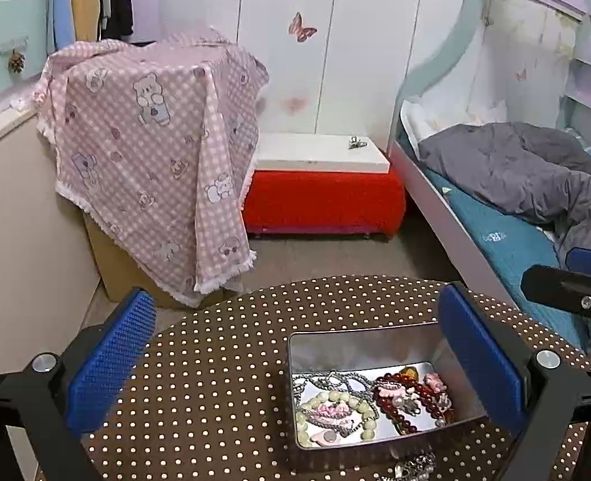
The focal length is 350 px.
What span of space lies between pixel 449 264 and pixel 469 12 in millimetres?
1194

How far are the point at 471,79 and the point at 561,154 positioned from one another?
0.598 meters

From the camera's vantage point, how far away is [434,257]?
5.021ft

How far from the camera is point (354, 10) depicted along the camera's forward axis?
4.123 feet

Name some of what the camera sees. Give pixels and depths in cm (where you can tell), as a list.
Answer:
- cream bead bracelet (335, 412)
- open silver tin (352, 347): 26.8 cm
- pink checked cloth (158, 156): 82.6 cm
- brown dotted round table (210, 407): 26.3 cm
- red bench (323, 195): 140.7 cm
- bed (523, 201): 102.1 cm

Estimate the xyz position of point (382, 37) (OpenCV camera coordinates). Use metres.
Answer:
(0.390, -0.886, 1.339)

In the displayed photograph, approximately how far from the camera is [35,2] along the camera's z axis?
596 millimetres

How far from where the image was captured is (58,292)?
0.845 meters

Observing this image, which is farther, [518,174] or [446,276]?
[446,276]

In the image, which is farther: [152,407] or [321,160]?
[321,160]

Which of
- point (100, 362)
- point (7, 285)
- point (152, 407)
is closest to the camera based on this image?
point (100, 362)

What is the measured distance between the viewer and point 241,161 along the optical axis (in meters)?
1.205

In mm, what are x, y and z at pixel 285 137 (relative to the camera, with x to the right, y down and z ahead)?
(-44, -457, 1528)

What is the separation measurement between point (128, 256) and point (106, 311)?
0.880 ft

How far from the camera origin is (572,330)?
66.3 cm

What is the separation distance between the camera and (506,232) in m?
0.990

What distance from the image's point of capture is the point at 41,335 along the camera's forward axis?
0.736m

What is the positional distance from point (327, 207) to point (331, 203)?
20 mm
